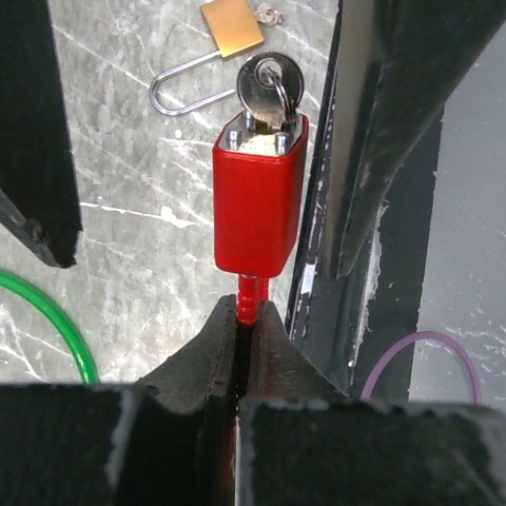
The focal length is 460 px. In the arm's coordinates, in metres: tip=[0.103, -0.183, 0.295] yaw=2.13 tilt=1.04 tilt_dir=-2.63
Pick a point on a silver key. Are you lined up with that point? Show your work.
Silver key: pixel (271, 78)
Where the gripper would land if lowered straight down: (240, 318)
Gap right in the picture: about 0.000 m
Gap up in the picture: about 0.046 m
Picture right, in the arm's axes = (cos(yaw), sin(yaw)) = (cos(2.13), sin(2.13)) = (-0.531, 0.848)
Picture up, in the arm's axes = (-sin(yaw), cos(yaw)) = (-0.848, -0.531)
Move = gap right * picture right + gap up * picture up = 0.000 * (-0.531, 0.848) + 0.046 * (-0.848, -0.531) = (-0.039, -0.024) m
Target = tip + move = (0.103, -0.183) + (-0.039, -0.024) = (0.064, -0.207) m
Distance to move = sqrt((-0.039)^2 + (-0.024)^2) = 0.046 m
Lined up (within 0.02 m)? 0.046 >= 0.02, so no
